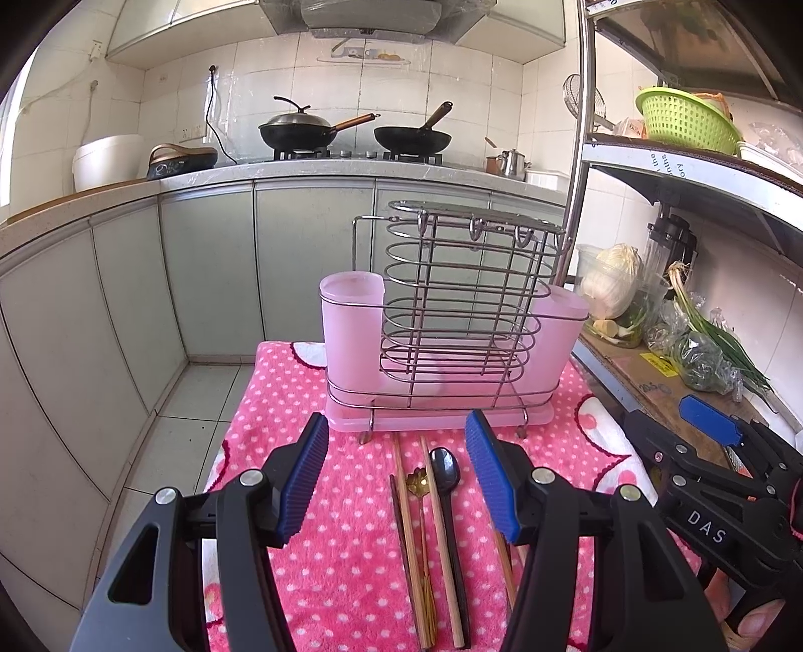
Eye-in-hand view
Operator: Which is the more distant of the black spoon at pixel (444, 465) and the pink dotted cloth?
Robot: the black spoon
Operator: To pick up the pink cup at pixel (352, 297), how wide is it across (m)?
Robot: 0.05 meters
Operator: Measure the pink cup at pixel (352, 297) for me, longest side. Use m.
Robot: 0.14 meters
